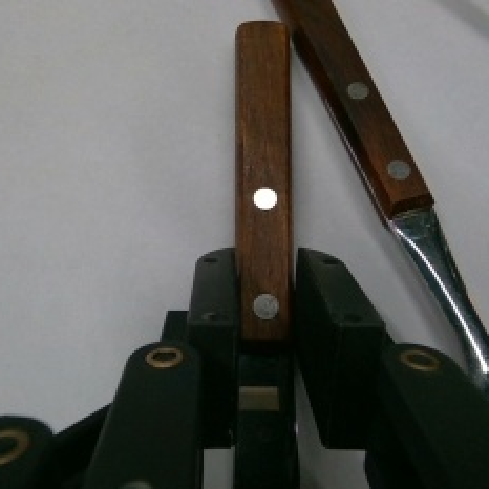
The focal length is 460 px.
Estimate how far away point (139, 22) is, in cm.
14.9
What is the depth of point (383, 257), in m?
0.117
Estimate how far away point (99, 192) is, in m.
0.125
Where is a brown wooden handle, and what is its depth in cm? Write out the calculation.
Pixel: (324, 45)
Edges: (331, 113), (376, 91)
Apparent size = sqrt((376 - 331)**2 + (113 - 91)**2) = 50 px
Physical size ~ 1.3 cm
Distance = focal length * physical size / apparent size = 460 * 1.3 / 50 = 12.0 cm
